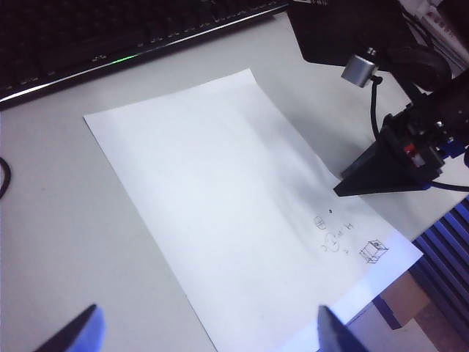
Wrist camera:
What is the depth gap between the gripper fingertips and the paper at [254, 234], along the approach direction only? 18.5 cm forward.
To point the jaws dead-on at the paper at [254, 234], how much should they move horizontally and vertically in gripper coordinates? Move 2.1 cm to the right and 12.1 cm down.
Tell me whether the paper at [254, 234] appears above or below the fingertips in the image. The paper at [254, 234] appears above the fingertips in the image.
